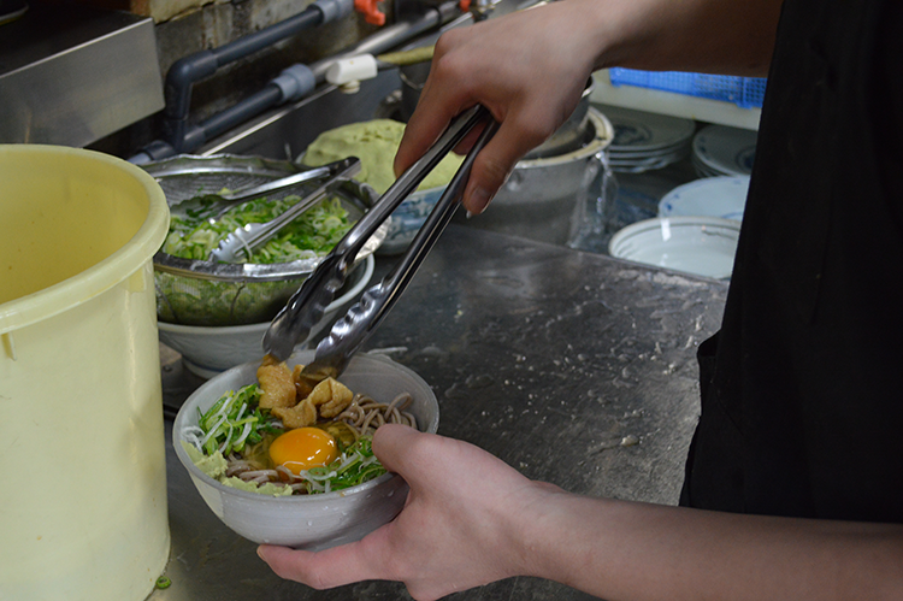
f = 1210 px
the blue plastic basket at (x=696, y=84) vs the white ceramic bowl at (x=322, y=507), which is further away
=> blue plastic basket
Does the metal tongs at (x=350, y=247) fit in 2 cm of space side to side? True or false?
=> false
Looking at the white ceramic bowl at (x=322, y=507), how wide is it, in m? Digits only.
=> 0.146
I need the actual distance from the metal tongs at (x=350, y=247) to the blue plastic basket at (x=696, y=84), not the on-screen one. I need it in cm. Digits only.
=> 114.7
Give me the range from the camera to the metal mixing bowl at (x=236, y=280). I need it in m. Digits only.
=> 0.874
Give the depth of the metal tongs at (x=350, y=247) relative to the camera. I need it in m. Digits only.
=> 0.763
